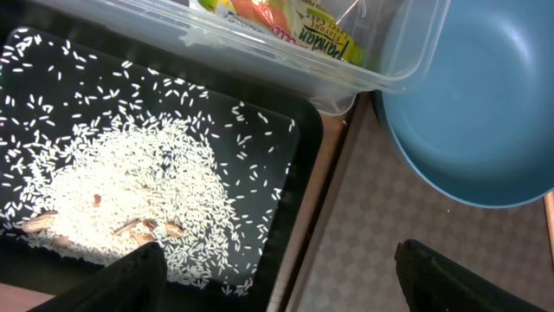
the black tray @ (35, 269) sideways correction:
left by 18.9 cm
tool-frame up/down offset to the black tray @ (35, 269):
down by 10.3 cm
forward gap from the jaw tips along the approach axis to the black tray @ (35, 269):
8.5 cm
